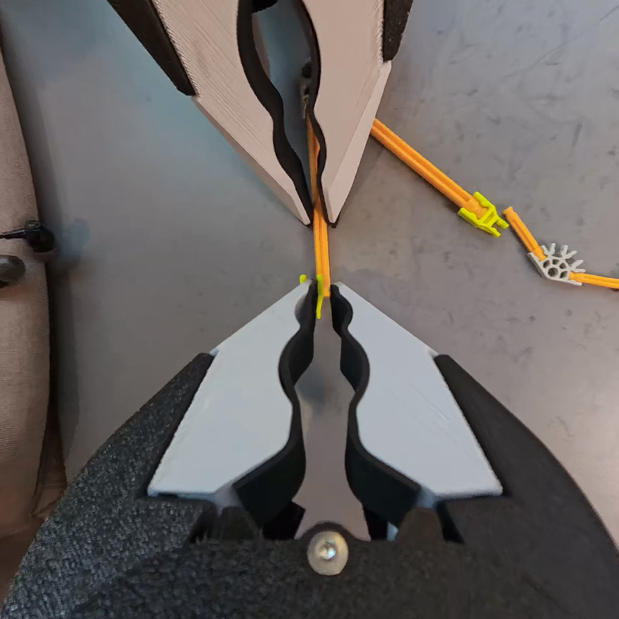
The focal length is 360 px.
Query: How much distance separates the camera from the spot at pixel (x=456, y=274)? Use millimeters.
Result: roughly 153 millimeters
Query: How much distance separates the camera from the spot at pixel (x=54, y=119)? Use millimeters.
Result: roughly 196 millimeters
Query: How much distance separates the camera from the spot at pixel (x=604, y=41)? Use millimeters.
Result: roughly 137 millimeters
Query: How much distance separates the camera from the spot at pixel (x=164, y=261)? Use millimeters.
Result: roughly 186 millimeters
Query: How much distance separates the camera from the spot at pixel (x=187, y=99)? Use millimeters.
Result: roughly 179 millimeters
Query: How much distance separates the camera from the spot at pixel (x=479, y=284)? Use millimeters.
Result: roughly 151 millimeters
